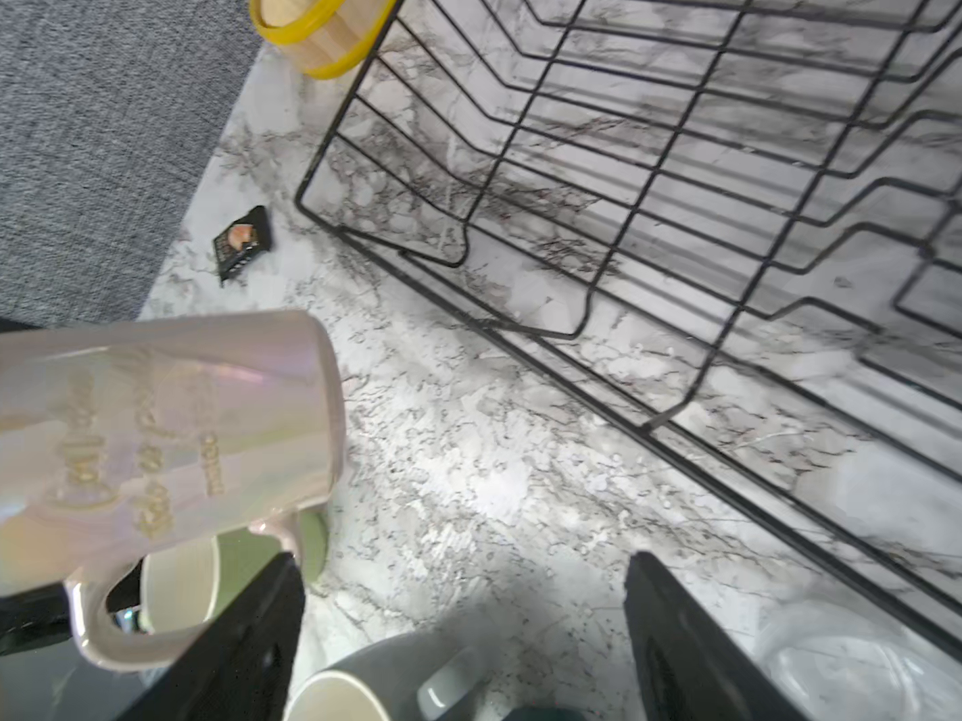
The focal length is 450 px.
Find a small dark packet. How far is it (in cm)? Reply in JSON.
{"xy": [246, 238], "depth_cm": 48.5}
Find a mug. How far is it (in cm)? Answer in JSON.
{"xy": [138, 437], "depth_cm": 15.1}
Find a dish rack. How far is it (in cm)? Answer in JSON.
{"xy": [746, 170], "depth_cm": 27.4}
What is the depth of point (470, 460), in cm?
32.8
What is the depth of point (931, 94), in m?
0.236
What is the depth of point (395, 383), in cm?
37.6
